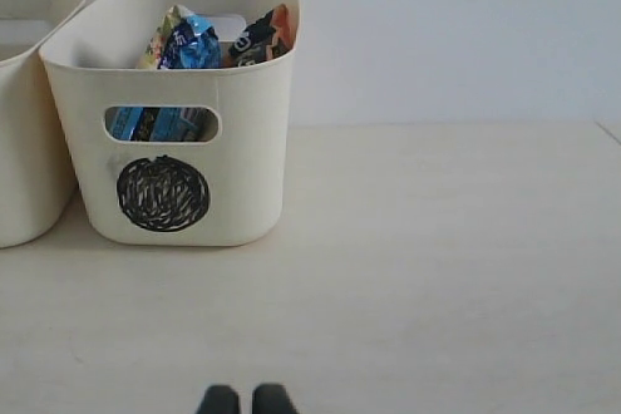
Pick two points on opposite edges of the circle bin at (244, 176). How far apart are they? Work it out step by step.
Real span ≈ 15.7 cm
Edge pixels: (60, 117), (287, 117)
Apparent span = 287 - 60 = 227 px
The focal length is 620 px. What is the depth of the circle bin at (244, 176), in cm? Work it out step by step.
Distance from the camera = focal length × real span / apparent span = 620 × 15.7 / 227 = 42.9 cm
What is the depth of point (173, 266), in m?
0.462
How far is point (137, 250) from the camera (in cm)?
48.2
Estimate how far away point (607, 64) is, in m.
0.631
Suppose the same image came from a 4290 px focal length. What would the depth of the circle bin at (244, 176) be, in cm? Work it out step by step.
Distance from the camera = focal length × real span / apparent span = 4290 × 15.7 / 227 = 296.7 cm
